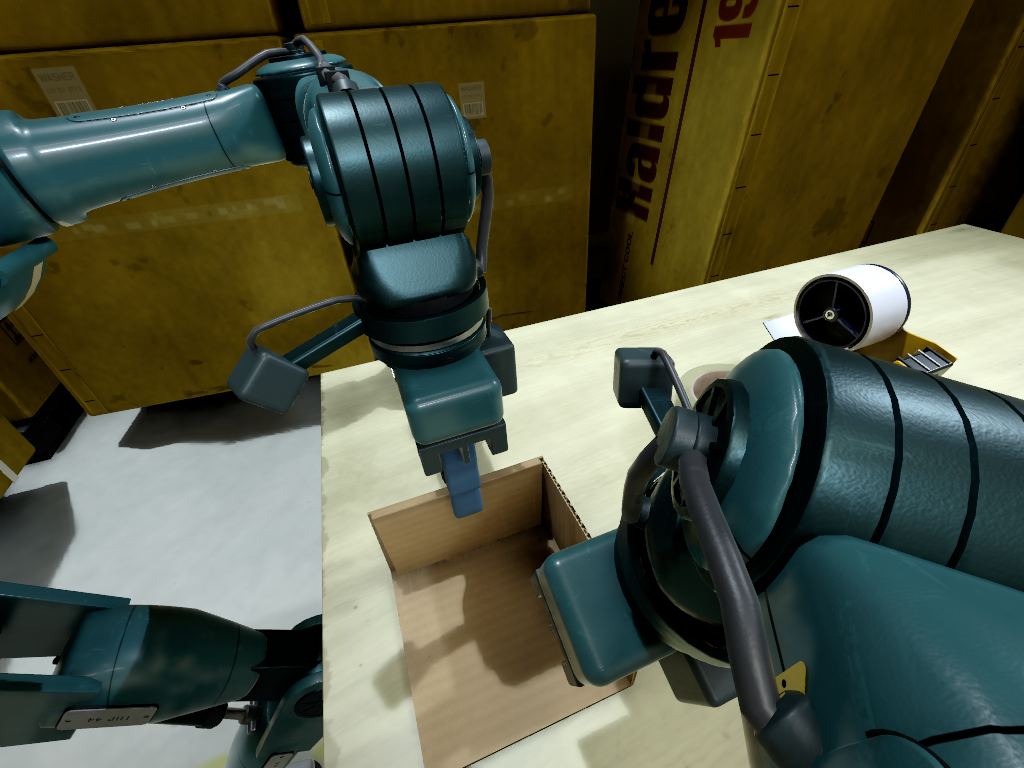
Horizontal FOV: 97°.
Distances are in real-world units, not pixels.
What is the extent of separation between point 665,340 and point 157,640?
0.694 m

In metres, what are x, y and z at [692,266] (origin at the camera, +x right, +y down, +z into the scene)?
(0.578, -0.376, 1.438)

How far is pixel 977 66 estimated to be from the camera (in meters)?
1.396

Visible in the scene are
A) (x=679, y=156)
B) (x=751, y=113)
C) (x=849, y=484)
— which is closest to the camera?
(x=849, y=484)

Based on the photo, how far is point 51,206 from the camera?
1.094 feet

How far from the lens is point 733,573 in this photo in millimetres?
74

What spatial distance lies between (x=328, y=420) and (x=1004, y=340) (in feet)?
2.721

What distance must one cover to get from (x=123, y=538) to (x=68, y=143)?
1450 mm

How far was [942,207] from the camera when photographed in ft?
5.272

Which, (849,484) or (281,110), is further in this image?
(281,110)

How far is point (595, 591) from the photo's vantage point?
0.171 metres

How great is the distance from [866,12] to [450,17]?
41.33 inches

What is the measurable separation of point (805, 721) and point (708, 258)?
4.893 ft

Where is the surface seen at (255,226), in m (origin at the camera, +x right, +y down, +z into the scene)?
(-0.777, -0.477, 1.361)

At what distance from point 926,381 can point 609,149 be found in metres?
2.889

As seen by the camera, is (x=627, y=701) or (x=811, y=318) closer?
(x=627, y=701)

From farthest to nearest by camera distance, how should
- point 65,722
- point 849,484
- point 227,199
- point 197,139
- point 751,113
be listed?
point 227,199, point 751,113, point 65,722, point 197,139, point 849,484

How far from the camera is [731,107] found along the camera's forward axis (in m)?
1.193

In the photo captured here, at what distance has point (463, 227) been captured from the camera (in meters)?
0.205

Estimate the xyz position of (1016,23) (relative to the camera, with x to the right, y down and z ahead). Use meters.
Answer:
(1.457, -1.041, 1.297)

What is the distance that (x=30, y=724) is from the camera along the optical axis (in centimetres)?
43.3

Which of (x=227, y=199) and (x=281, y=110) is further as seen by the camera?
(x=227, y=199)

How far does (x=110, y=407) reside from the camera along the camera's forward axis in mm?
1576
